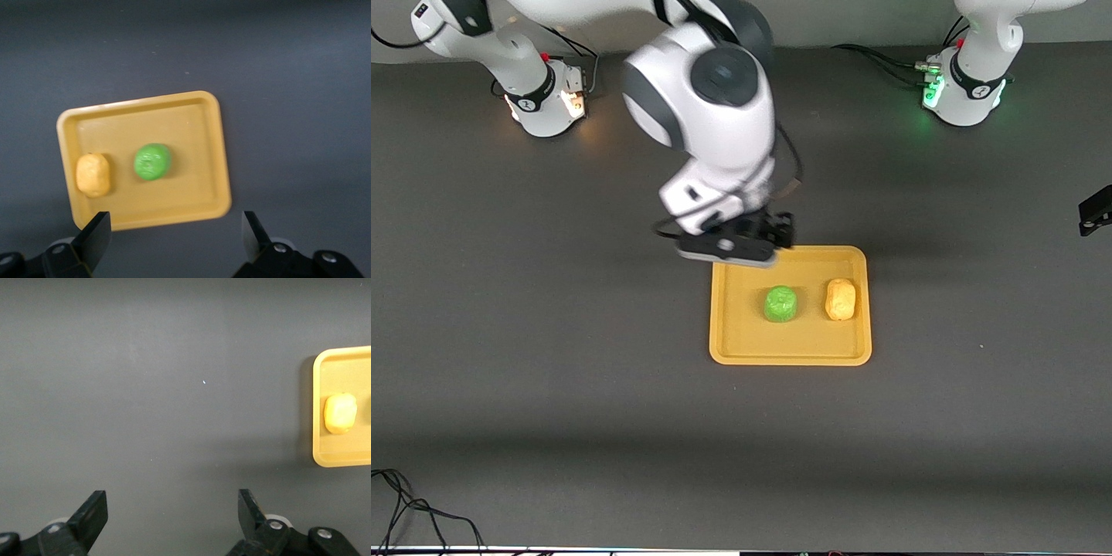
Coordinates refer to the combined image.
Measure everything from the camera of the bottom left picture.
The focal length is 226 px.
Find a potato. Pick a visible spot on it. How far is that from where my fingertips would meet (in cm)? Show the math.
Where the fingertips would meet: at (173, 504), depth ~ 16.4 cm
Potato: at (339, 412), depth ~ 47.7 cm
Ahead = object depth - fingertip depth = 47.7 - 16.4 = 31.3 cm
Right of the fingertips ~ 33.6 cm
Down from the fingertips ~ -7.7 cm
Distance = sqrt(ahead**2 + right**2 + down**2) = sqrt(31.3**2 + 33.6**2 + (-7.7)**2) = 46.6 cm
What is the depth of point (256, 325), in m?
0.499
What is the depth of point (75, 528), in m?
0.112
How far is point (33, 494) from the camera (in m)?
0.577
